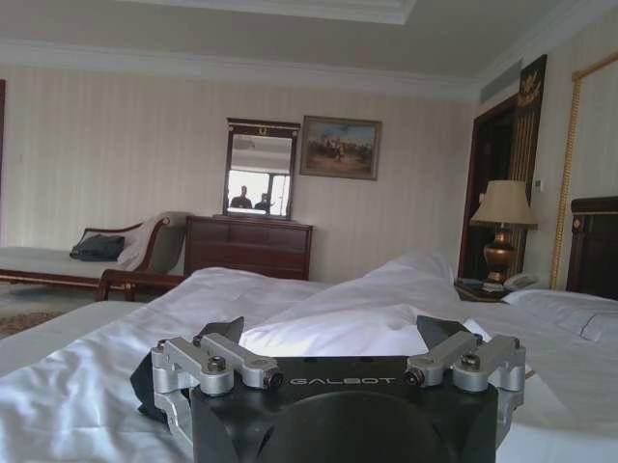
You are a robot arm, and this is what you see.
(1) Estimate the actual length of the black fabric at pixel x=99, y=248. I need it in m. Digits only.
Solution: 0.43
